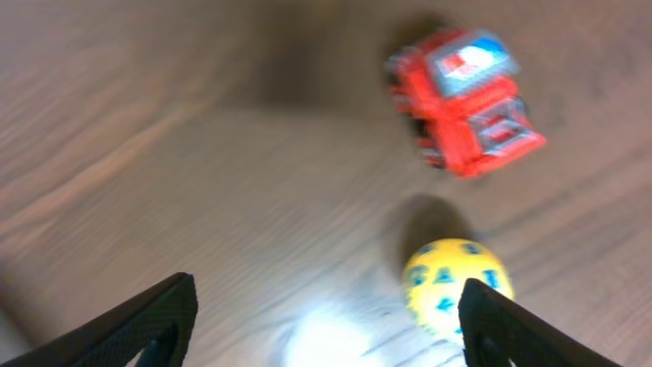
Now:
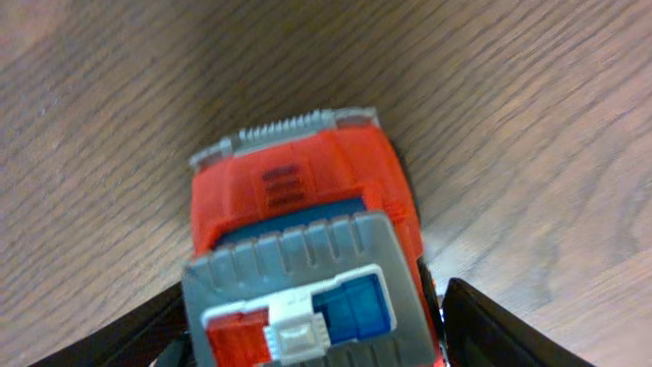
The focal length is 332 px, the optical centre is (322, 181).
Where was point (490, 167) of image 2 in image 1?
[523, 60]
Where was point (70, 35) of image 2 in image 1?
[329, 18]
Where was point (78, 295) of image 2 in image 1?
[326, 138]
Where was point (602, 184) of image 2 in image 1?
[579, 63]
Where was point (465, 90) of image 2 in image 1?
[505, 27]
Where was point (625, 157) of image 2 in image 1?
[587, 50]
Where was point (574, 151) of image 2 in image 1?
[562, 49]
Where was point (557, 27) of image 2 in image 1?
out of view
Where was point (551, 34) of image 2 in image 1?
out of view
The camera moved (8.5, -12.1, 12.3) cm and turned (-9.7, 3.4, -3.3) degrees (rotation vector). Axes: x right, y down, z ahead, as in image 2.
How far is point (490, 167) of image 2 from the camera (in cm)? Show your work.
Match in image 1: (523, 60)
Lens distortion: small
With the camera's turn undone = (523, 60) rotated by (9.7, -3.4, 3.3) degrees = (519, 9)
Shift in y = 9 − 167 = -158 px
Pixels from centre = 9 − 181 = -172 px
Depth = (focal length × move down − pixels from centre × move ahead) ÷ shift = (332 × (-12.1) − (-172) × 12.3) ÷ (-158) = (-4017.2 − (-2115.6)) ÷ (-158) = -1901.6 ÷ (-158) = 12.0 cm
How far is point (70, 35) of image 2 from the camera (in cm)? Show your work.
Match in image 1: (329, 18)
Lens distortion: small
With the camera's turn undone = (329, 18) rotated by (9.7, -3.4, 3.3) degrees = (321, -59)
Shift in x = 321 − 70 = 251 px
Pixels from centre = 321 − 322 = -1 px
Depth = (focal length × move right − pixels from centre × move ahead) ÷ shift = (332 × 8.5 − (-1) × 12.3) ÷ 251 = (2822 − (-12.3)) ÷ 251 = 2834.3 ÷ 251 = 11.3 cm
